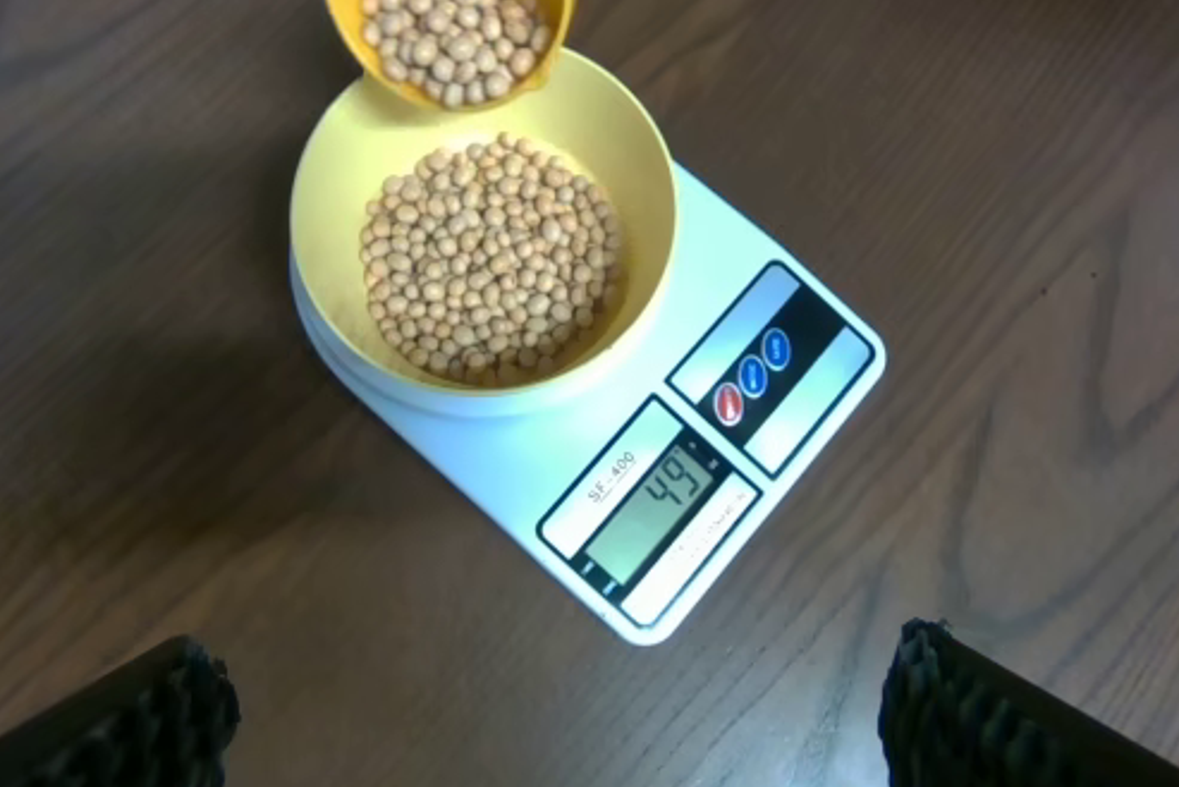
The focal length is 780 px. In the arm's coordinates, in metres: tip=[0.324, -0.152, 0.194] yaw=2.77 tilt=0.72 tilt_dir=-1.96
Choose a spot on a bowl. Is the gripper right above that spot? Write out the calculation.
Bowl: pixel (328, 261)
Spot straight below the gripper: (551, 640)
Offset right in the image ≈ -0.074 m
Offset up in the image ≈ 0.118 m
Image right, in the arm's axes = (cos(yaw), sin(yaw)) = (cos(2.77), sin(2.77)) = (-0.932, 0.363)
Image up, in the arm's axes = (-sin(yaw), cos(yaw)) = (-0.363, -0.932)
Move = offset right · image right + offset up · image up = -0.074 · (-0.932, 0.363) + 0.118 · (-0.363, -0.932) = (0.026, -0.137) m
Goal = tip + move = (0.324, -0.152) + (0.026, -0.137) = (0.350, -0.289) m
Length of the move = √(0.026² + (-0.137)²) = 0.139 m
Lined up (within 0.02 m)? 0.139 ≥ 0.02, so no
